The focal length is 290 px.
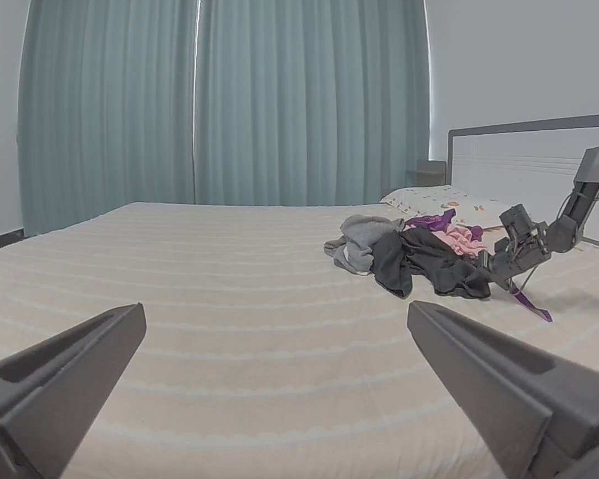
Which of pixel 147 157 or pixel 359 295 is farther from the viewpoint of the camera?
pixel 147 157

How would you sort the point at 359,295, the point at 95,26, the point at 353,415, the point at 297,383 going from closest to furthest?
1. the point at 353,415
2. the point at 297,383
3. the point at 359,295
4. the point at 95,26

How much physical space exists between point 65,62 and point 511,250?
9.183 ft

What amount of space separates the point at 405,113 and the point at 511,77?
0.889 metres

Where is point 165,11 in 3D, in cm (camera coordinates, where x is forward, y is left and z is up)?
(147.6, 95.6, 157.7)

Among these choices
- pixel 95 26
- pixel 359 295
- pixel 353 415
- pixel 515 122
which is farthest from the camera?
pixel 95 26

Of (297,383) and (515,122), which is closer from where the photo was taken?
(297,383)

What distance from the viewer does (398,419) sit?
0.334m

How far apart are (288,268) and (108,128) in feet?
6.087

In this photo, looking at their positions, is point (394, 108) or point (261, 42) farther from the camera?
point (394, 108)

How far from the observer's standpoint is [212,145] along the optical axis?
1817 mm

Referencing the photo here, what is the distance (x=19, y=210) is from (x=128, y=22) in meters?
1.882

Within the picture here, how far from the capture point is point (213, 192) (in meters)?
1.917

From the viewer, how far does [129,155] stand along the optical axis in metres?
1.791

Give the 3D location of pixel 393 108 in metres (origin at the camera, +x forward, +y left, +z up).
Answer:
(1.848, -0.684, 0.901)

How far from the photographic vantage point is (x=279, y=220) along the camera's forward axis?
4.257ft

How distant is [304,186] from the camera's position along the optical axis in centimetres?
195.0

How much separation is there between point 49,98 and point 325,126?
7.264ft

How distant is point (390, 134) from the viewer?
75.13 inches

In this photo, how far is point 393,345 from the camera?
477 millimetres

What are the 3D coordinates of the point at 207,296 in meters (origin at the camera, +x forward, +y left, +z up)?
(0.614, 0.196, -0.128)

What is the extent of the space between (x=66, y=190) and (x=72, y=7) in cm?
152.2

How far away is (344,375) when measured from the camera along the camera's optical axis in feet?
1.359
